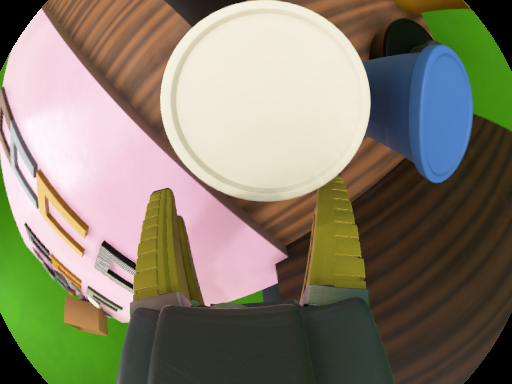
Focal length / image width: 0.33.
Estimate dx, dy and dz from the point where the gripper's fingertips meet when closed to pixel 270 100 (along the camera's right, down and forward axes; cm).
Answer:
(1.4, -4.2, -8.8)

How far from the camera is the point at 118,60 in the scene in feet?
0.54

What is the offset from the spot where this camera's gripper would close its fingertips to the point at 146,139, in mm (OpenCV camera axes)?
(-163, -90, 74)

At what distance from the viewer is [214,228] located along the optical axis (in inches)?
12.50

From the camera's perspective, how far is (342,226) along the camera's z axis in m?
0.08

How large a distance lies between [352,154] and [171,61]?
0.283 feet

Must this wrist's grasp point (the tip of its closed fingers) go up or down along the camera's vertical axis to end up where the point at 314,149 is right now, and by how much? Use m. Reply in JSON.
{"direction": "up", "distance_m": 0.026}

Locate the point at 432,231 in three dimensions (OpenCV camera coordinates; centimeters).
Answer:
(29.7, 6.6, 17.0)

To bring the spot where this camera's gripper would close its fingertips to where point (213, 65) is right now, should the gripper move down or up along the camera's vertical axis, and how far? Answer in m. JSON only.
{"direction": "up", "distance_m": 0.055}

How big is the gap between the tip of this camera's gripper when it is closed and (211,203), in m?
0.16

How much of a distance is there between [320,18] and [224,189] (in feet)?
0.28

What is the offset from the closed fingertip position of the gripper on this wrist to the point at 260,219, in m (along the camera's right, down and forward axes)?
(0.018, 0.050, 0.211)

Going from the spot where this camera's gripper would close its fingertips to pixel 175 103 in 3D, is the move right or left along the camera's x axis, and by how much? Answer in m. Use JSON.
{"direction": "left", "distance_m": 0.023}

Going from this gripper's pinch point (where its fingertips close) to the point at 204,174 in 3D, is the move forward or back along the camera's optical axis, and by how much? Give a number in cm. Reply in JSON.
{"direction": "back", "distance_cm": 7.6}

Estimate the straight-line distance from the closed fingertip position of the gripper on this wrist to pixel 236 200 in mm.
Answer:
185

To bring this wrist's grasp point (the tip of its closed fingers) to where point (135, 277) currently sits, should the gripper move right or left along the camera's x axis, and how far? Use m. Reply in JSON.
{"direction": "left", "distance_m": 0.047}

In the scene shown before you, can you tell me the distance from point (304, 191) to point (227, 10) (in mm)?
85

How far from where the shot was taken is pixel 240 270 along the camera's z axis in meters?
0.40

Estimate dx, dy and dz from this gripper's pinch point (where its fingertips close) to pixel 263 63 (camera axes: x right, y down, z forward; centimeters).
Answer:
(1.1, -5.5, -9.6)

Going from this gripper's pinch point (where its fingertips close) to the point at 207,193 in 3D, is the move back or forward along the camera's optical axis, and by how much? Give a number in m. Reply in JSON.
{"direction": "forward", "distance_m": 0.131}
